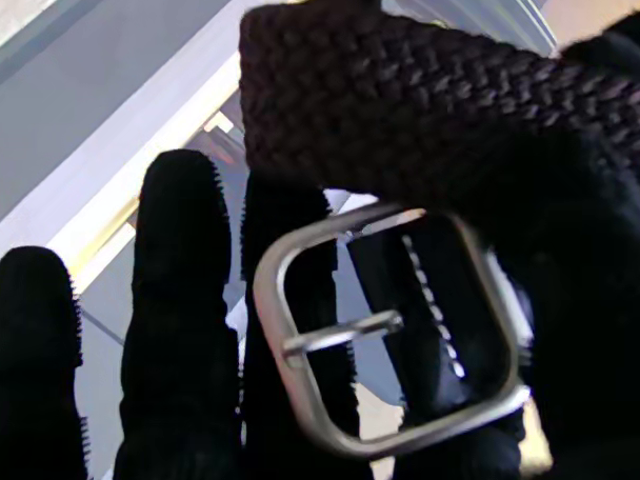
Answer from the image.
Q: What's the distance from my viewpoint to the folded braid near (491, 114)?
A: 9.1cm
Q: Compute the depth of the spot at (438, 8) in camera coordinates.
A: 54.0cm
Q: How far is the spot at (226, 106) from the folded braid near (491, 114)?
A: 37.1cm
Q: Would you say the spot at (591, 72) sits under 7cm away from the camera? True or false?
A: false
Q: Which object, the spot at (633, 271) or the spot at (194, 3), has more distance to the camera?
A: the spot at (194, 3)
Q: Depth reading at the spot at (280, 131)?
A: 9.4cm
